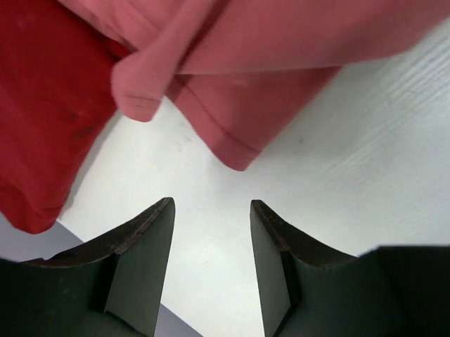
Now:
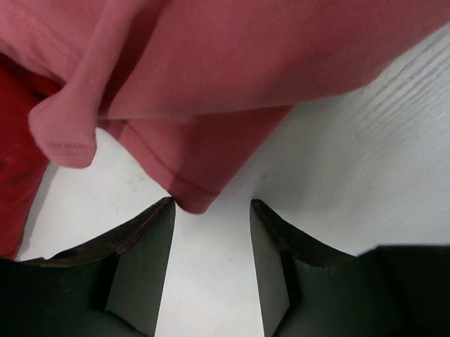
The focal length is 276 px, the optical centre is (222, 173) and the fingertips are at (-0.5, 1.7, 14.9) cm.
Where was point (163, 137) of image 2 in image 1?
[218, 100]
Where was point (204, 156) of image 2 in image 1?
[252, 118]
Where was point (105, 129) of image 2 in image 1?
[165, 91]
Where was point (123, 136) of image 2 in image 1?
[180, 98]
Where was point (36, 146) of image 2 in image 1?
[112, 97]
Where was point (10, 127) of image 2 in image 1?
[89, 83]
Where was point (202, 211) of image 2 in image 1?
[243, 168]
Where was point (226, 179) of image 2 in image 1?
[269, 138]
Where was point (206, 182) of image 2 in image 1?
[251, 141]
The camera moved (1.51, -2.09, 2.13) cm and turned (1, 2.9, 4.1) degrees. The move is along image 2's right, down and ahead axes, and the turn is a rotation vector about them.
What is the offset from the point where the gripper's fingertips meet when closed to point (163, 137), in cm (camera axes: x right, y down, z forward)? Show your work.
In image 1: (218, 100)
Lens distortion: small
Corrected for the turn = (218, 100) rotated by (-1, -2.9, -4.1) degrees = (199, 106)
Disparity in x = 199 - 163 = 36 px
Pixels from centre = 199 - 222 = -23 px
Depth = (focal length × move right - pixels from centre × move ahead) / disparity = (276 × 1.51 - (-23) × 2.13) / 36 = (416.76 - (-48.99)) / 36 = 465.75 / 36 = 12.9 cm
Right of the camera = (x - centre x) × depth / focal length = (163 - 222) × 12.9 / 276 = -2.8 cm
Down from the camera = (y - centre y) × depth / focal length = (137 - 173) × 12.9 / 276 = -1.7 cm
From the fingertips = (right, down, depth) - fingertips = (-2.8, -1.7, 12.9) - (-0.5, 1.7, 14.9) = (-2.3, -3.4, -2.0) cm
If I closed now, would that point be between the fingertips? no
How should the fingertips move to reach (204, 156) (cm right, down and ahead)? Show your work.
In image 1: (252, 118)
Lens distortion: small
Corrected for the turn = (252, 118) rotated by (-1, -2.9, -4.1) degrees = (234, 122)
Disparity in y = 122 - 156 = -34 px
Pixels from centre = 122 - 173 = -51 px
Depth = (focal length × move down - pixels from centre × move ahead) / disparity = (276 × (-2.09) - (-51) × 2.13) / (-34) = (-576.84 - (-108.63)) / (-34) = -468.21 / (-34) = 13.8 cm
Right of the camera = (x - centre x) × depth / focal length = (204 - 222) × 13.8 / 276 = -0.9 cm
Down from the camera = (y - centre y) × depth / focal length = (156 - 173) × 13.8 / 276 = -0.9 cm
From the fingertips = (right, down, depth) - fingertips = (-0.9, -0.9, 13.8) - (-0.5, 1.7, 14.9) = (-0.4, -2.6, -1.1) cm
If I closed now, would that point be between the fingertips? no
